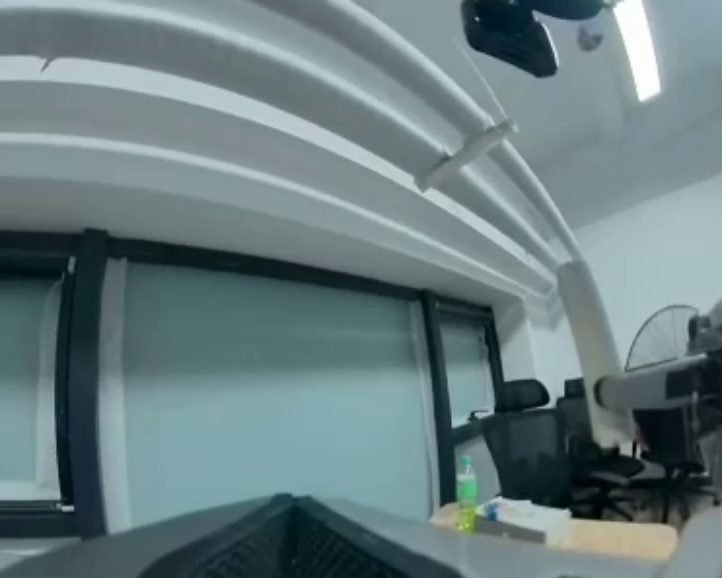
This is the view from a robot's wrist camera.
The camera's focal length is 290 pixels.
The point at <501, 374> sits 225 centimeters from the camera.
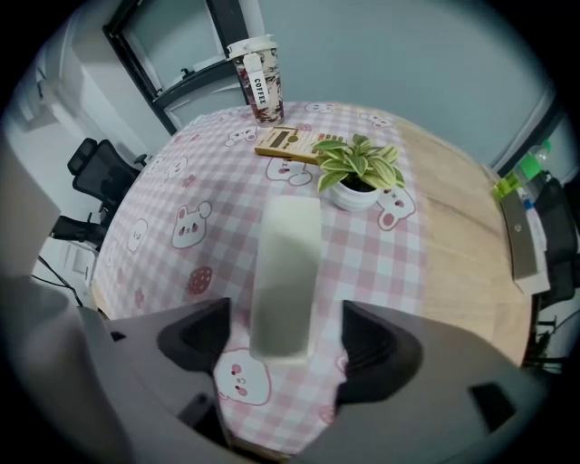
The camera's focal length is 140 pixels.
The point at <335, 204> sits 18 centimeters from the camera.
